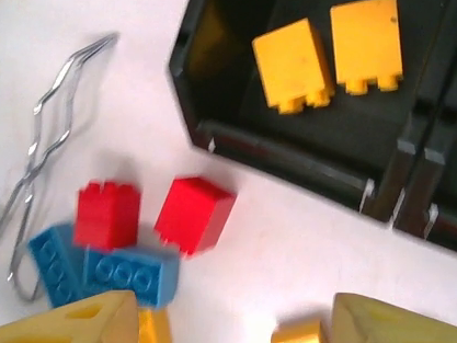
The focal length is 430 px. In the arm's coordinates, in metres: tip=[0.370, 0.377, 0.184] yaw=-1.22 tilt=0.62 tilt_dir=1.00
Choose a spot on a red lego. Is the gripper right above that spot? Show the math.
Red lego: pixel (195, 210)
Spot straight below the gripper: (350, 221)
Gap right in the image ≈ -0.086 m
Gap up in the image ≈ 0.004 m
Image right, in the arm's axes = (cos(yaw), sin(yaw)) = (cos(-1.22), sin(-1.22)) = (0.344, -0.939)
Image up, in the arm's axes = (-sin(yaw), cos(yaw)) = (0.939, 0.344)
Move = gap right * image right + gap up * image up = -0.086 * (0.344, -0.939) + 0.004 * (0.939, 0.344) = (-0.026, 0.082) m
Target = tip + move = (0.370, 0.377) + (-0.026, 0.082) = (0.344, 0.459) m
Length of the move = sqrt((-0.026)^2 + 0.082^2) = 0.086 m
Lined up (within 0.02 m)? 0.086 >= 0.02, so no
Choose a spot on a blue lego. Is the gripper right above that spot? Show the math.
Blue lego: pixel (145, 271)
Spot straight below the gripper: (350, 221)
Gap right in the image ≈ -0.128 m
Gap up in the image ≈ -0.039 m
Image right, in the arm's axes = (cos(yaw), sin(yaw)) = (cos(-1.22), sin(-1.22)) = (0.344, -0.939)
Image up, in the arm's axes = (-sin(yaw), cos(yaw)) = (0.939, 0.344)
Move = gap right * image right + gap up * image up = -0.128 * (0.344, -0.939) + (-0.039) * (0.939, 0.344) = (-0.081, 0.107) m
Target = tip + move = (0.370, 0.377) + (-0.081, 0.107) = (0.289, 0.484) m
Length of the move = sqrt((-0.081)^2 + 0.107^2) = 0.134 m
Lined up (within 0.02 m)? 0.134 >= 0.02, so no
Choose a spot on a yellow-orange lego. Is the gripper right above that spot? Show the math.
Yellow-orange lego: pixel (290, 57)
Spot straight below the gripper: (350, 221)
Gap right in the image ≈ -0.026 m
Gap up in the image ≈ 0.091 m
Image right, in the arm's axes = (cos(yaw), sin(yaw)) = (cos(-1.22), sin(-1.22)) = (0.344, -0.939)
Image up, in the arm's axes = (-sin(yaw), cos(yaw)) = (0.939, 0.344)
Move = gap right * image right + gap up * image up = -0.026 * (0.344, -0.939) + 0.091 * (0.939, 0.344) = (0.077, 0.056) m
Target = tip + move = (0.370, 0.377) + (0.077, 0.056) = (0.447, 0.433) m
Length of the move = sqrt(0.077^2 + 0.056^2) = 0.095 m
Lined up (within 0.02 m)? 0.095 >= 0.02, so no
